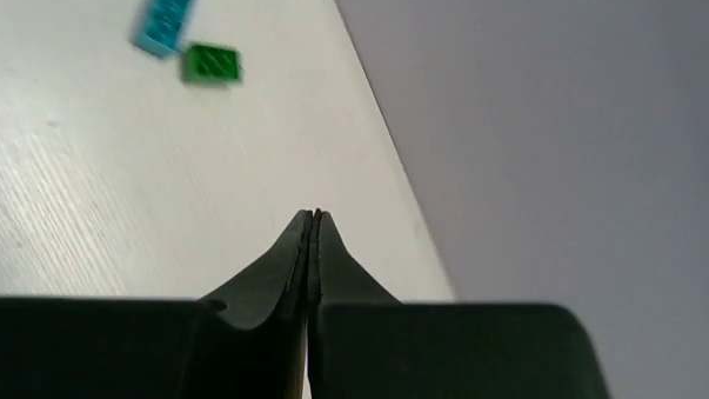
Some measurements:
1. Suppose the green square lego at x=208, y=64 was the goal and the gripper had been traveling to the left as the camera sees it. Has it stopped short or overshot?
stopped short
2. From the wrist camera's view, if the gripper slides right, is it moving away from or toward the green square lego at x=208, y=64?
away from
3. Is the gripper's right side, from the camera's view, the side facing the cyan lego at x=164, y=17?
no
